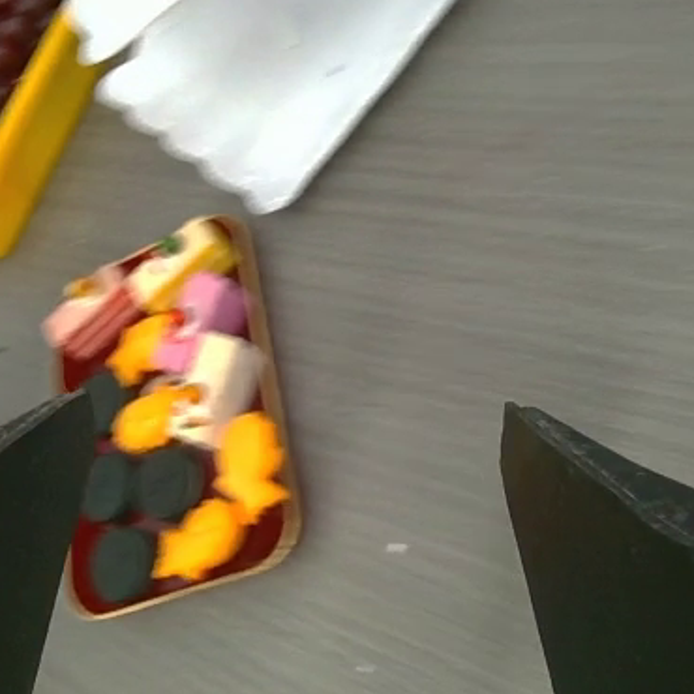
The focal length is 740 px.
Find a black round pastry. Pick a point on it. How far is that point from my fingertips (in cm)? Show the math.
Where the fingertips would meet: pixel (292, 422), depth ≈ 14.9 cm
Black round pastry: pixel (122, 558), depth ≈ 44.6 cm
Forward = object depth − fingertip depth = 44.6 − 14.9 = 29.7 cm
Right of the fingertips ≈ -10.9 cm
Down from the fingertips ≈ 11.9 cm
Straight-line distance = √(forward² + right² + down²) = √(29.7² + (-10.9)² + 11.9²) = 33.8 cm
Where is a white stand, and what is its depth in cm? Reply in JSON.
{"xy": [272, 4], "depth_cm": 56.7}
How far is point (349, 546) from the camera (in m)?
0.397
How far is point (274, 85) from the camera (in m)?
0.539
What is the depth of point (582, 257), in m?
0.389
